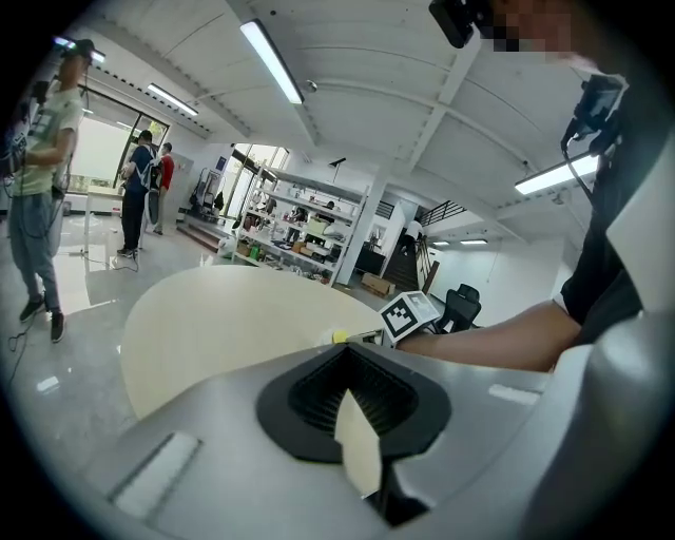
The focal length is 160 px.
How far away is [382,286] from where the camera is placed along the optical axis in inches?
123.36

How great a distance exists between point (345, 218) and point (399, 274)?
2927 millimetres

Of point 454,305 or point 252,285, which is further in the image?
point 454,305

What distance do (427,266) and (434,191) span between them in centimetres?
260.7

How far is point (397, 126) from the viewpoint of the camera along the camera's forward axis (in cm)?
177.7

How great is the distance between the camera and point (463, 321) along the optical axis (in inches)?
64.99

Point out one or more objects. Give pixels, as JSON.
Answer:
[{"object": "soap", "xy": [339, 339]}]

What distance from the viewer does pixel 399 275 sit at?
469.1 centimetres

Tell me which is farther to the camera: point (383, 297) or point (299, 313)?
point (383, 297)

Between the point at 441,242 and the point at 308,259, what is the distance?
4639 mm

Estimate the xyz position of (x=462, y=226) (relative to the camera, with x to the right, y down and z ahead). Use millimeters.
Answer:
(3201, -1124, 3561)

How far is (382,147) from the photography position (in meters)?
2.433

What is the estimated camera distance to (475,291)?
163.7 cm

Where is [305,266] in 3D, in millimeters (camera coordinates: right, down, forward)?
(-683, -44, 2977)

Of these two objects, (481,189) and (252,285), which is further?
(481,189)

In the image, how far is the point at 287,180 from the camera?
9.549ft

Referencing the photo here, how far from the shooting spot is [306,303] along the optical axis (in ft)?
2.293

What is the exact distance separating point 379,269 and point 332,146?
330.9 cm
